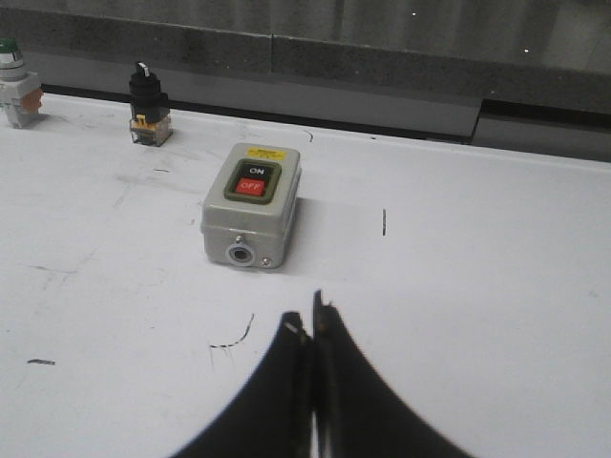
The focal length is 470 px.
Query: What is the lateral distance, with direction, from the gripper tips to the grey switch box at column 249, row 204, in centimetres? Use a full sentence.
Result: Centering the tool tip on the grey switch box at column 249, row 204 calls for a sideways translation of 4.0 cm left.
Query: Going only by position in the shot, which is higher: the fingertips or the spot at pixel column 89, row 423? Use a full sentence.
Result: In the shot, the fingertips appear higher than the spot at pixel column 89, row 423.
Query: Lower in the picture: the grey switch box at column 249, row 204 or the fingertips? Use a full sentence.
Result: The fingertips are lower in the picture.
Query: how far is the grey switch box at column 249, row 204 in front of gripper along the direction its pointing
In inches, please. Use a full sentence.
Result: Looking down the gripper's axis, the fingertips are behind the grey switch box at column 249, row 204 by 7.9 in.
